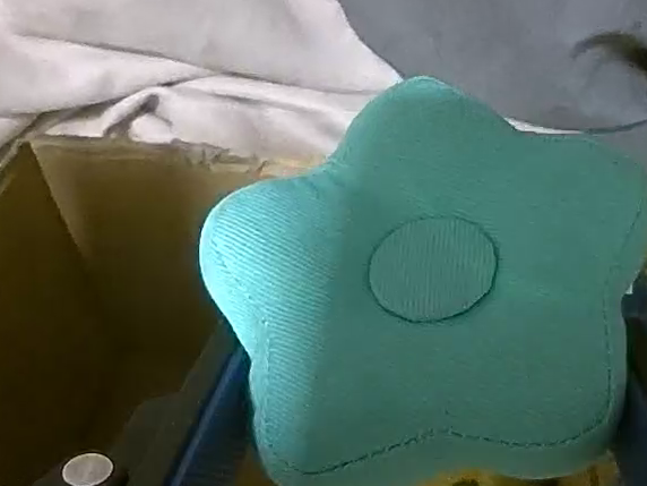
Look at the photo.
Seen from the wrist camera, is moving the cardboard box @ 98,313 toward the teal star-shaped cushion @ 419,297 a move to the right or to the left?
Right.
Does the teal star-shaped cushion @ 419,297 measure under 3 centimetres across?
No.
